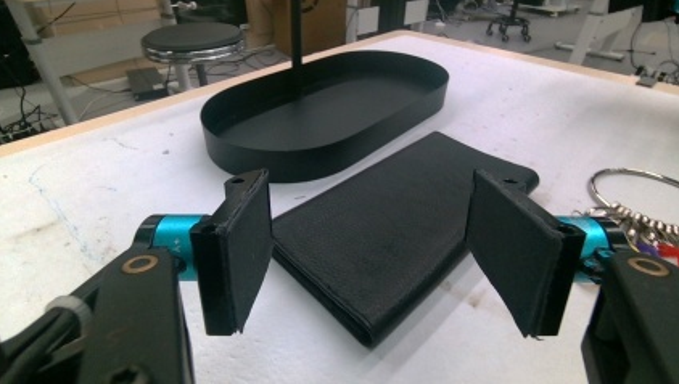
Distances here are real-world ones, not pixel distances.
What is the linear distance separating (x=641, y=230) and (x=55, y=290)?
0.36 meters

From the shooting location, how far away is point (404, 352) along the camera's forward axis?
0.556 ft

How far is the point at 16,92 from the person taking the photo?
1946mm

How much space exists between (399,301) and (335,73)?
351 millimetres

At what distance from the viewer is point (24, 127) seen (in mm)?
1586

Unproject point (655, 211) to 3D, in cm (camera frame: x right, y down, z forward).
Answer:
(23.5, 1.4, 25.8)

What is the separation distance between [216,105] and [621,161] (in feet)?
1.24

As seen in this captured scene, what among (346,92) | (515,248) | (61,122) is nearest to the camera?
(515,248)

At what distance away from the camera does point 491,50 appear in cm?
59.8

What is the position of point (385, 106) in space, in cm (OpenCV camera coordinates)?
(5.2, -9.6, 39.4)

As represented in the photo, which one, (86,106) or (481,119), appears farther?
(86,106)

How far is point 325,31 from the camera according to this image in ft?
8.33

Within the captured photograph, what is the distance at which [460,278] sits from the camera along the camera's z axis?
20.6 centimetres

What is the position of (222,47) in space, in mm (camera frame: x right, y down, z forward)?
(-357, -443, 1062)

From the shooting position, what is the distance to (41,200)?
0.847ft

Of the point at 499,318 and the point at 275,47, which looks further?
the point at 275,47

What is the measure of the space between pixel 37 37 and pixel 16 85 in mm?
999

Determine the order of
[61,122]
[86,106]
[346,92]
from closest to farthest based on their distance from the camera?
[346,92] < [61,122] < [86,106]

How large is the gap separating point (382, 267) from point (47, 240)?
216 millimetres

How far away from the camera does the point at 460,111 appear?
39.1 centimetres

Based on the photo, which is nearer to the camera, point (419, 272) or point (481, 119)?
point (419, 272)

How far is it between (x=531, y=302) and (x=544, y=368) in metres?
0.12

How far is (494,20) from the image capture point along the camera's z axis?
321.8 centimetres
